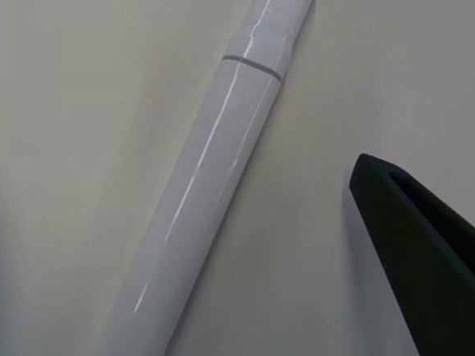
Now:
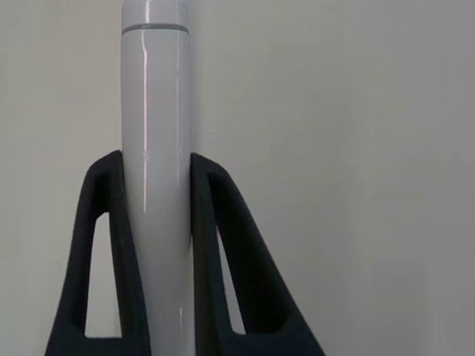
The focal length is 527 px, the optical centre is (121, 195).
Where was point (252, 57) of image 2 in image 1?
out of view
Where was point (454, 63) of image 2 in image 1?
out of view
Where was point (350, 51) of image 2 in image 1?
out of view
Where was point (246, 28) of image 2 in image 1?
out of view
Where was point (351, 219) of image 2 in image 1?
out of view
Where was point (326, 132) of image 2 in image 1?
out of view
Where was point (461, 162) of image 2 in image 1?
out of view
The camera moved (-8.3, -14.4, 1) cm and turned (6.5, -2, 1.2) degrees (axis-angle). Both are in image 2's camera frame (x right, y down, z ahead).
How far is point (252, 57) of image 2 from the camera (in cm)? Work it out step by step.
In image 1: out of view, so can't triangulate
Estimated depth ~ 18.0 cm
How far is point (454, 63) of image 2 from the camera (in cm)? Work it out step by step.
In image 1: out of view, so can't triangulate
Estimated depth ~ 17.0 cm
